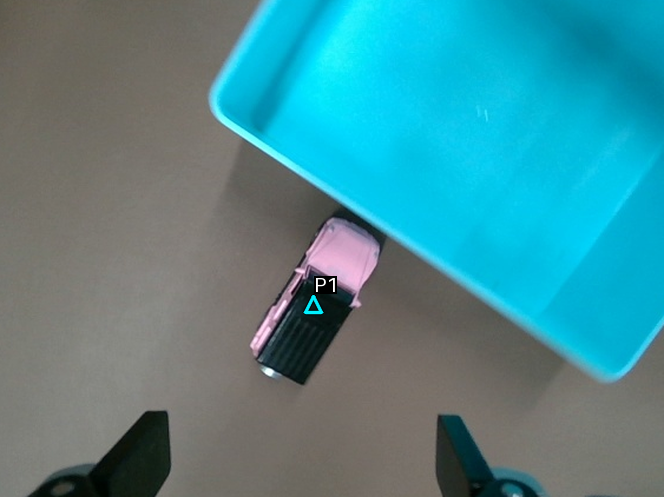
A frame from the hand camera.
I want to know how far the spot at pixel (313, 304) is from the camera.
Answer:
13.3 inches
